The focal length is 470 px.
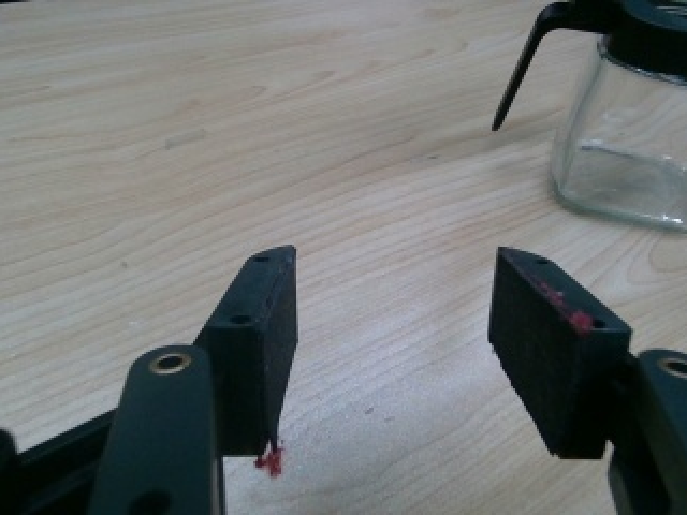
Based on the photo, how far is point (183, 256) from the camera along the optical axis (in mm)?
188

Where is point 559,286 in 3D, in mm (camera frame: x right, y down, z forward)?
(39, 5, 83)

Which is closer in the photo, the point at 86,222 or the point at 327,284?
the point at 327,284

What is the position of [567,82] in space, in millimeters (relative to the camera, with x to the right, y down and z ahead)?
(152, -118, 312)

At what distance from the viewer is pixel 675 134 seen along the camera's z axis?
17.5 cm

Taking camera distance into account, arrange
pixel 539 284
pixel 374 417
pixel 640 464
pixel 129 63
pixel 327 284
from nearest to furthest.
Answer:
pixel 640 464
pixel 539 284
pixel 374 417
pixel 327 284
pixel 129 63

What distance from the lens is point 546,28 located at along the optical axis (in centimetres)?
18.8

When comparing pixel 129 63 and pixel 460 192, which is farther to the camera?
pixel 129 63

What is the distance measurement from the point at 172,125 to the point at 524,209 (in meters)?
0.190

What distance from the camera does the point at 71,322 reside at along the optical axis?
0.536 ft

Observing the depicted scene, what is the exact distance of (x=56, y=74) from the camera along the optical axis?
29.9cm

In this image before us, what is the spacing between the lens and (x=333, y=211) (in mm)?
209

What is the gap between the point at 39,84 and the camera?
0.289 meters

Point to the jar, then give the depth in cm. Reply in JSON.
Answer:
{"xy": [668, 138], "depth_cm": 17.7}

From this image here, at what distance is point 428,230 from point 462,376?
0.233 feet

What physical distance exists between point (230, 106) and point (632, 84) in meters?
0.205

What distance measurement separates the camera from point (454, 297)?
0.575 ft

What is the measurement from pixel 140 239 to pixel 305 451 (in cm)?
11.4
